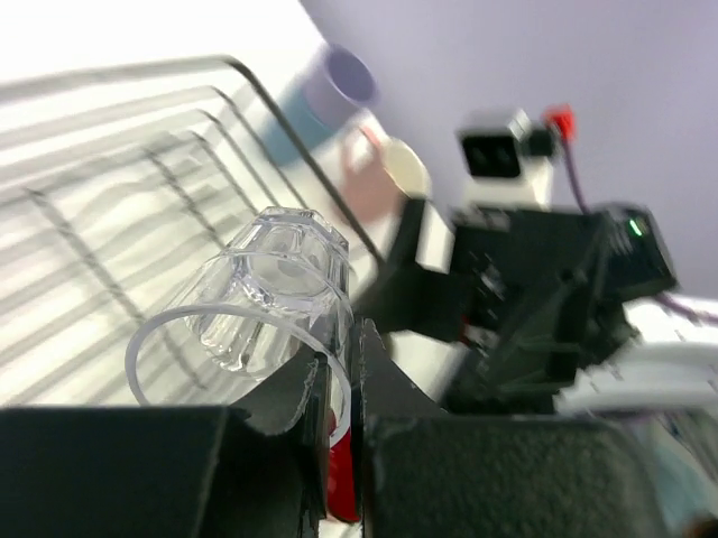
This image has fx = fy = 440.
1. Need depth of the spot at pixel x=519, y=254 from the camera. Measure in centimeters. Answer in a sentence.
The estimated depth of the spot at pixel x=519, y=254 from the camera is 27.2 cm.
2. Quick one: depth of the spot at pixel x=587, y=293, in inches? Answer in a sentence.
The spot at pixel x=587, y=293 appears at a camera distance of 9.5 in.
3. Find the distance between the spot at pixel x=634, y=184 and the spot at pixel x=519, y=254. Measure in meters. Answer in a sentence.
The segment joining the spot at pixel x=634, y=184 and the spot at pixel x=519, y=254 has a length of 0.508 m.
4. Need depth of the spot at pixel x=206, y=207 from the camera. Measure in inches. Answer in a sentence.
The z-distance from the camera to the spot at pixel x=206, y=207 is 18.0 in.
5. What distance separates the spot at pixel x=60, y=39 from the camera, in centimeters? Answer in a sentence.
The depth of the spot at pixel x=60, y=39 is 41.4 cm.
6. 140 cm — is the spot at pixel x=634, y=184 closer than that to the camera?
yes
